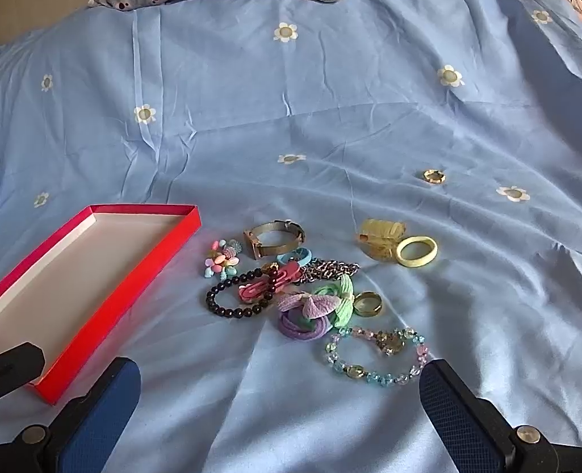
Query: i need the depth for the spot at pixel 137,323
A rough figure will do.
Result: 28 centimeters
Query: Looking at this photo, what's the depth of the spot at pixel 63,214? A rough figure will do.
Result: 58 centimeters
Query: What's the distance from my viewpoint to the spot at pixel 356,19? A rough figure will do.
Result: 58 centimeters
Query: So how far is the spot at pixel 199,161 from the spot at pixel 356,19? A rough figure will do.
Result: 42 centimeters
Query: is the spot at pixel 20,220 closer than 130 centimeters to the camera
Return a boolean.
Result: true
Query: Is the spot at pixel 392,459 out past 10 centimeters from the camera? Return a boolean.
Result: true
